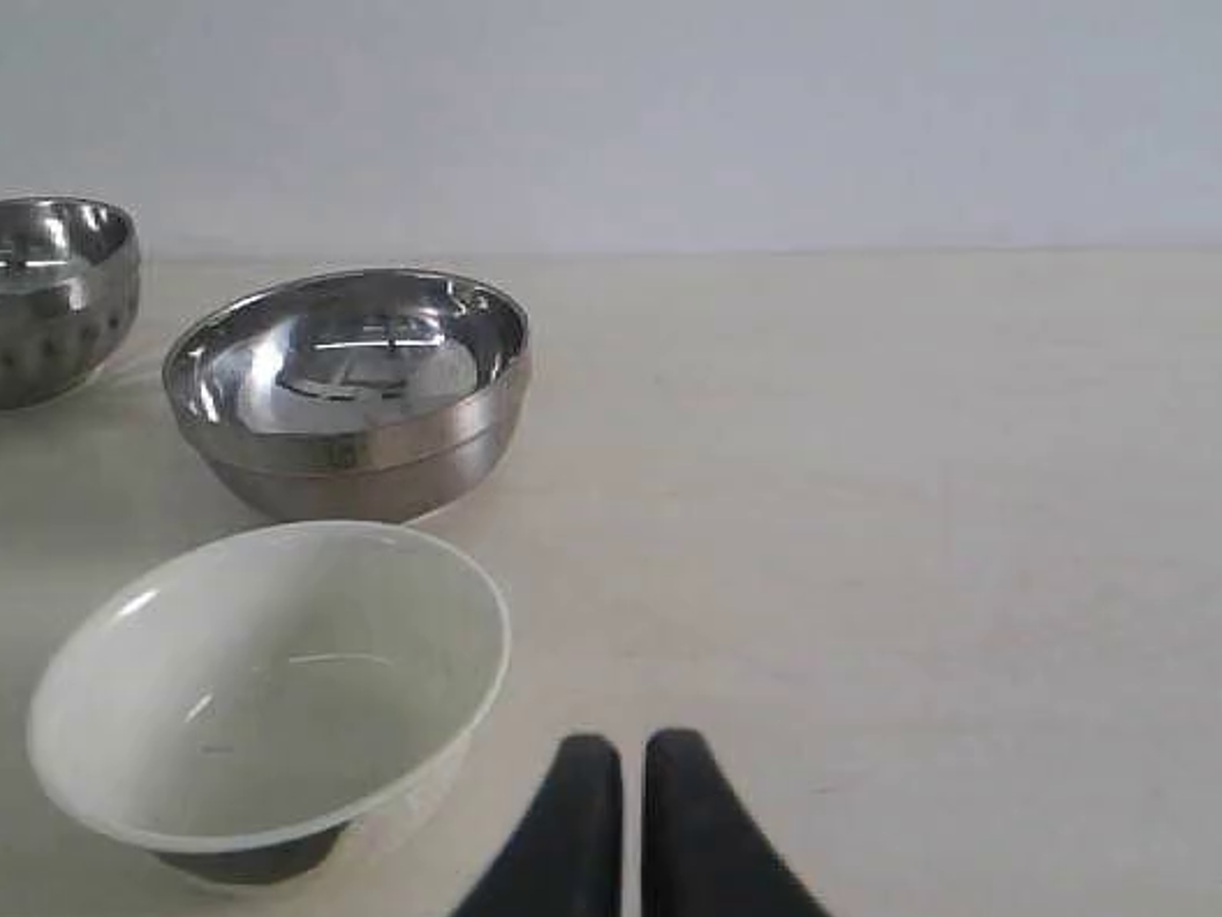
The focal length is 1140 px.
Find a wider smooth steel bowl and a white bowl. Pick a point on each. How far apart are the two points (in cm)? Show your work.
Wider smooth steel bowl: pixel (352, 385), depth ~ 49.9 cm
White bowl: pixel (274, 691), depth ~ 38.3 cm
Gap in the image plane ~ 11.5 cm
Depth gap = 49.9 - 38.3 = 11.6 cm
Total distance = sqrt(gap in the image plane**2 + depth gap**2) = sqrt(11.5**2 + 11.6**2) = 16.3 cm
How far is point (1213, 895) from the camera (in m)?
0.310
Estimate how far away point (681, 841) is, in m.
0.092
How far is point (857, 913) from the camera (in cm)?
30.8
